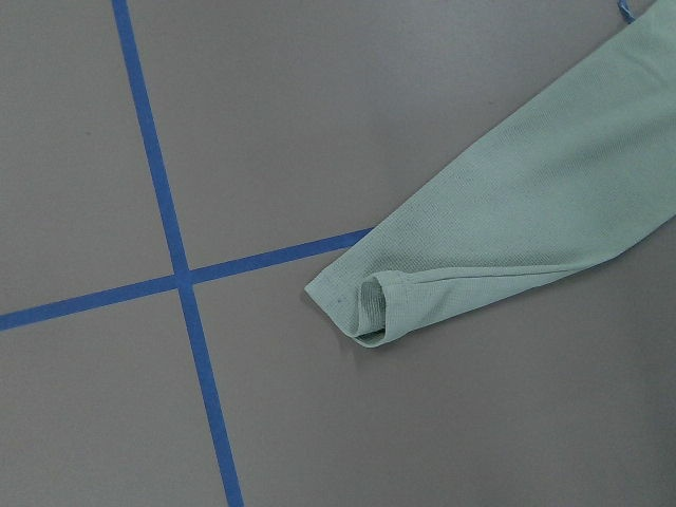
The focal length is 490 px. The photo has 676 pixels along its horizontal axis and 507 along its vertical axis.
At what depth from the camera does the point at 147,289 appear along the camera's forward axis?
0.33 metres

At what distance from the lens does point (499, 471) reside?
360 mm

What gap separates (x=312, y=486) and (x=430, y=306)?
149 millimetres

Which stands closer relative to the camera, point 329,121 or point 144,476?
point 144,476

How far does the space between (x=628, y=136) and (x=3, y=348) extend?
0.49 metres

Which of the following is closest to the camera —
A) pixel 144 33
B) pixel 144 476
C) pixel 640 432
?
pixel 144 476

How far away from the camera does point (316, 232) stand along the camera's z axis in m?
0.36

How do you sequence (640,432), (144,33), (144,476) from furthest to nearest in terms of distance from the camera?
(640,432), (144,33), (144,476)

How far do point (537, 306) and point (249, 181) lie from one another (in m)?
0.24

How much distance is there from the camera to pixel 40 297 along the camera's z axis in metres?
0.32

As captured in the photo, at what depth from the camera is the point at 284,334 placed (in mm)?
346

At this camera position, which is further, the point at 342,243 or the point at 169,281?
the point at 342,243

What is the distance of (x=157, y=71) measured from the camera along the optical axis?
350 mm

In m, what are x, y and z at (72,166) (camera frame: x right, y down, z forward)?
(-0.182, -0.062, 0.335)

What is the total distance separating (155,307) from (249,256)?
0.07m

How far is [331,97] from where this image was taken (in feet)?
1.21

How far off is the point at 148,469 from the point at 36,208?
189mm

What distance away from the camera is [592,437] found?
37.4 centimetres

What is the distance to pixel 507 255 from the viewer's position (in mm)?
374

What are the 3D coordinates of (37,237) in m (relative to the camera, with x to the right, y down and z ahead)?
(-0.201, -0.013, 0.327)

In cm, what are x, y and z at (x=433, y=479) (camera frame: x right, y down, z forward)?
(6.8, 16.0, 35.2)

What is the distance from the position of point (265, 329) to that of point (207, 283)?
51mm

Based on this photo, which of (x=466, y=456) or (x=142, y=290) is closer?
(x=142, y=290)
